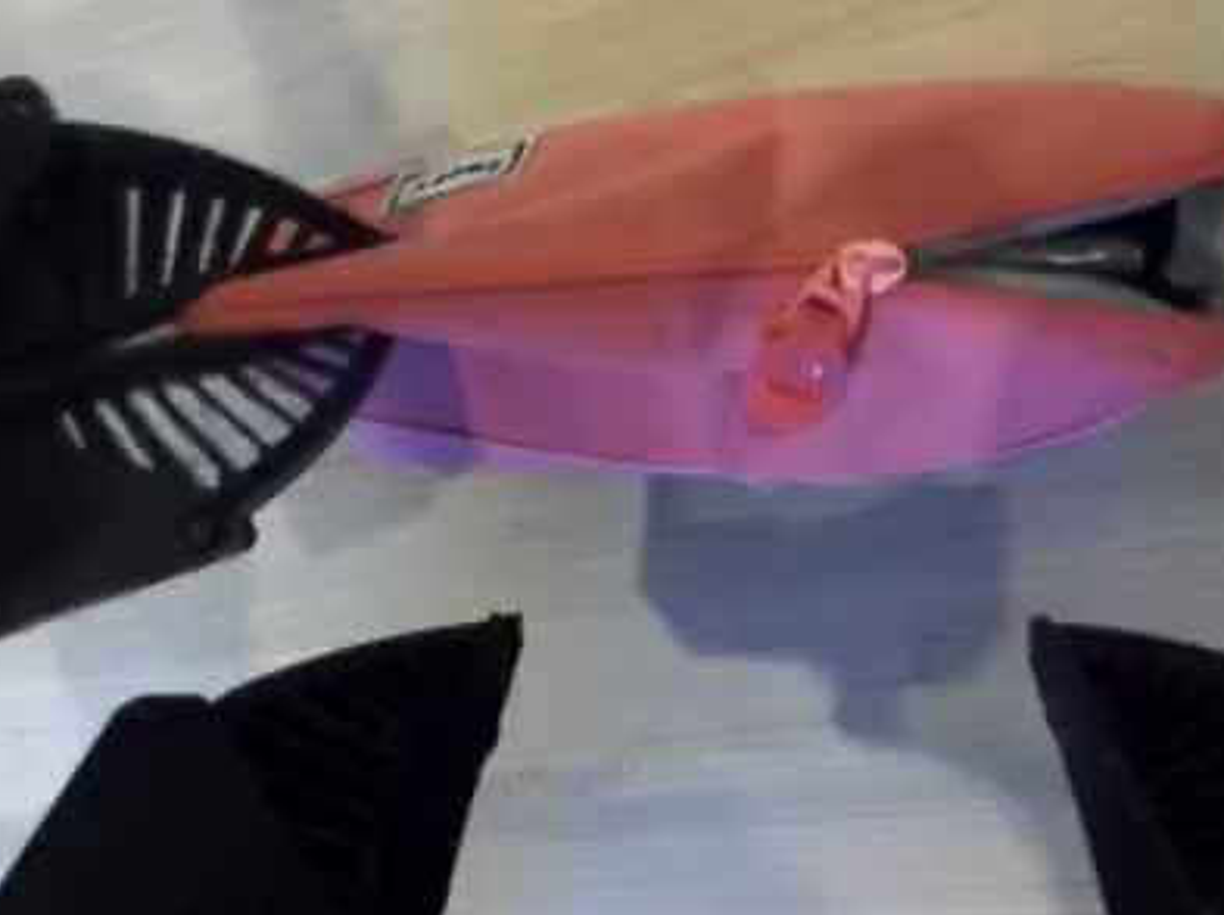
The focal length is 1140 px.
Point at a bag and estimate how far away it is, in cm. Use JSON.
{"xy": [854, 281], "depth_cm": 20.5}
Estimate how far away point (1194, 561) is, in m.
0.291
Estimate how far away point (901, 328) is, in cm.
21.2
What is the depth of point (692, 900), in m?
0.343
